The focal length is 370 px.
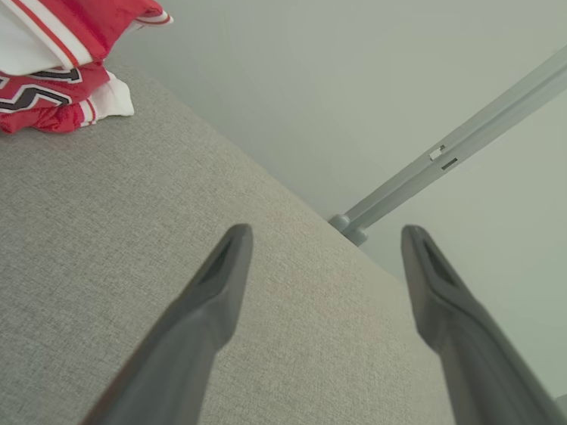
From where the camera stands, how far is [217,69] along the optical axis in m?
0.657

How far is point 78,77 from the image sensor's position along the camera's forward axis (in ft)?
0.853

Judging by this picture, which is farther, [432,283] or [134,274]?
[134,274]

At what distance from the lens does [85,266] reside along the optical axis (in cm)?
22.6

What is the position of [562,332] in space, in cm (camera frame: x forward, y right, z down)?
(90.6, 74.1, 32.1)

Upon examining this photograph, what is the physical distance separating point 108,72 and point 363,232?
61.6 centimetres

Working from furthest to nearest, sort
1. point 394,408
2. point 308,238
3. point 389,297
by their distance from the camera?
point 389,297, point 308,238, point 394,408

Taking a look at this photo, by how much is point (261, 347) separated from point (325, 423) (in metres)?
0.076

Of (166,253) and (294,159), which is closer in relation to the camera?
(166,253)

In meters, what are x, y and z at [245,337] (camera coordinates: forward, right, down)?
(0.269, -0.027, 0.091)

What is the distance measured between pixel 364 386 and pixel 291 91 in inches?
19.91

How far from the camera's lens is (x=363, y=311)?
395 mm

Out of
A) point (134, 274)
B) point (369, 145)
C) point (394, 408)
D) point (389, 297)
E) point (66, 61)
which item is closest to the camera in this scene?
point (66, 61)

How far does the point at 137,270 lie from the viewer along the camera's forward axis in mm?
246

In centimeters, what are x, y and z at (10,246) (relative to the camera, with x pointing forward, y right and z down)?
(20.6, -14.6, 1.9)

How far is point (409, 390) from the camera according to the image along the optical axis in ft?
1.197

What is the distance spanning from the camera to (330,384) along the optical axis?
297mm

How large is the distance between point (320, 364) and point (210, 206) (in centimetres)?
16.4

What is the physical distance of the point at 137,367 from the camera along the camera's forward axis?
0.069 metres

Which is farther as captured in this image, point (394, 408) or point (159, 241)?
point (394, 408)

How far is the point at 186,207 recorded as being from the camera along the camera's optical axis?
1.011 ft

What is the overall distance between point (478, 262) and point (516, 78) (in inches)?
16.60

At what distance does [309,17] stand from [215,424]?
57.9 centimetres
